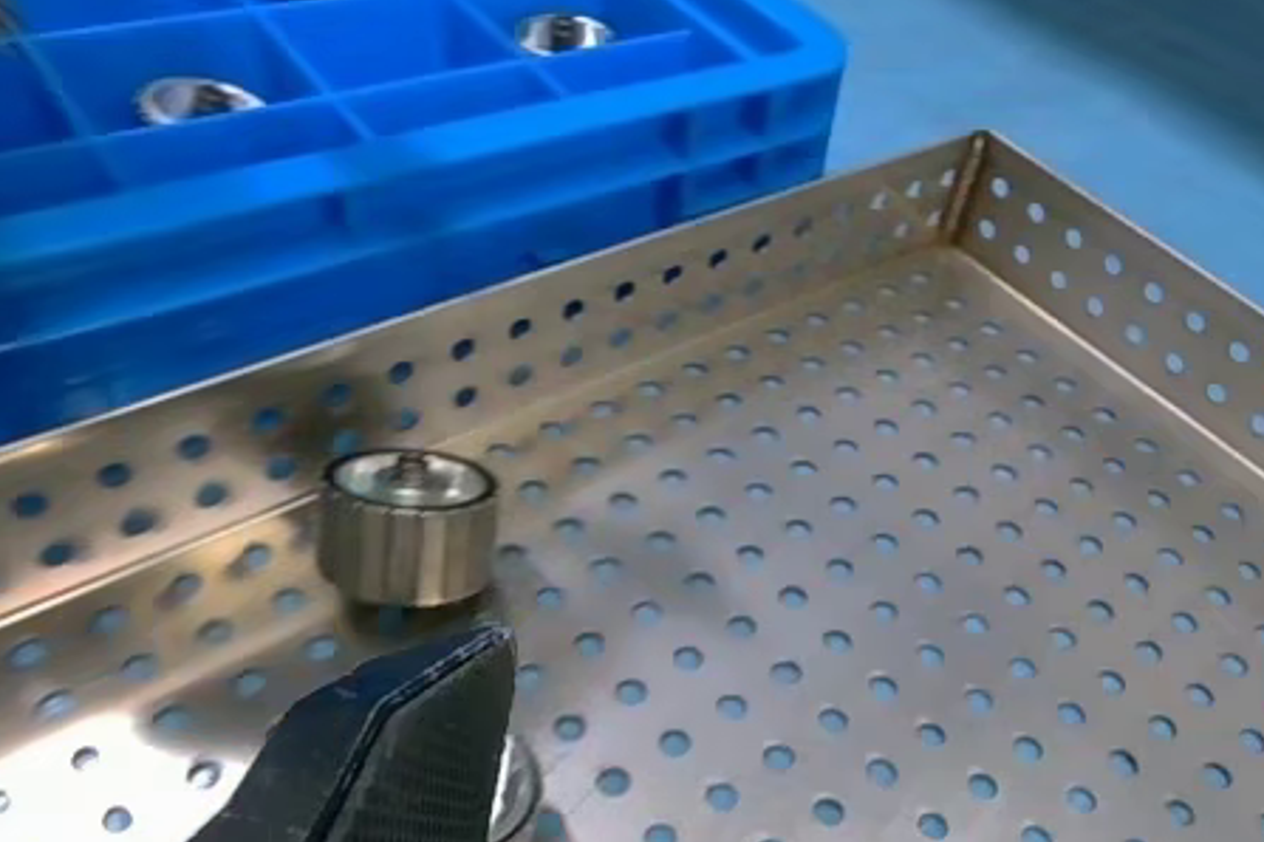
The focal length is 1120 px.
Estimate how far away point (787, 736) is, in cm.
23.1
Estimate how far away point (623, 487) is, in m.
0.269
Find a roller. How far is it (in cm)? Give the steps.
Location: (185, 97)
Endpoints: (136, 107), (239, 87)
Size in pixels = sqrt((239 - 136)^2 + (107 - 87)^2) = 105 px
True size ≈ 2.6 cm
Depth = focal length * true size / size in pixels = 1120 * 2.6 / 105 = 27.7 cm
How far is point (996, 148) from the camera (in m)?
0.335
